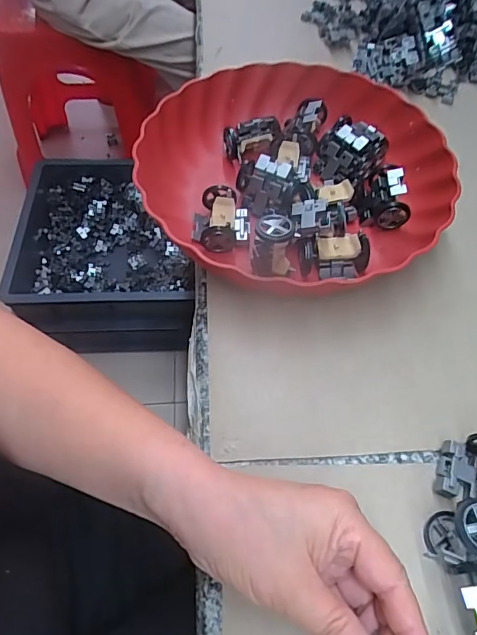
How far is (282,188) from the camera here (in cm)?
39.4

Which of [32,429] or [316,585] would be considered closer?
[316,585]

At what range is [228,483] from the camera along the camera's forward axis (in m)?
0.237

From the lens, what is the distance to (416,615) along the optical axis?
21.3 centimetres

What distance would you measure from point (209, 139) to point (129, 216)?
831 millimetres

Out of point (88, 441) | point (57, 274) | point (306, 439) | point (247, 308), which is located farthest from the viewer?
point (57, 274)

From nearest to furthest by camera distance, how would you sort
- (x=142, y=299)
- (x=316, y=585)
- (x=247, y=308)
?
(x=316, y=585) → (x=247, y=308) → (x=142, y=299)

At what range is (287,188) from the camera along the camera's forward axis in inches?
15.51

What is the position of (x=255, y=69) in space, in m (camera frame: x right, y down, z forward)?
(0.016, -0.231, 0.446)

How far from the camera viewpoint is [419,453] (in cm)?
30.4

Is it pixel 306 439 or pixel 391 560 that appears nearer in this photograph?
pixel 391 560

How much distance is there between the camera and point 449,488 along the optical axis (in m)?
0.283

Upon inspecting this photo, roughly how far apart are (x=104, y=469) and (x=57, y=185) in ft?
3.732

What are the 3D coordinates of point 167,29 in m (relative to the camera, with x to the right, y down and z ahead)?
(-0.160, -0.648, 1.080)

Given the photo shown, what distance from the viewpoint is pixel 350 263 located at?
367mm

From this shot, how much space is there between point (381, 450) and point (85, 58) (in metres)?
1.255

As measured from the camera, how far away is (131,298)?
1.000 metres

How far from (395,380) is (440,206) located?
0.142 meters

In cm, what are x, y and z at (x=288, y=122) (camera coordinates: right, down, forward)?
(4.7, -18.5, 45.4)

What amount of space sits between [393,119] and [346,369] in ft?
0.812

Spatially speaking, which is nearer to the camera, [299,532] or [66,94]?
[299,532]

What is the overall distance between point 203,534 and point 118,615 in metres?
0.205

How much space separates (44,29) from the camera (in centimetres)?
119.1
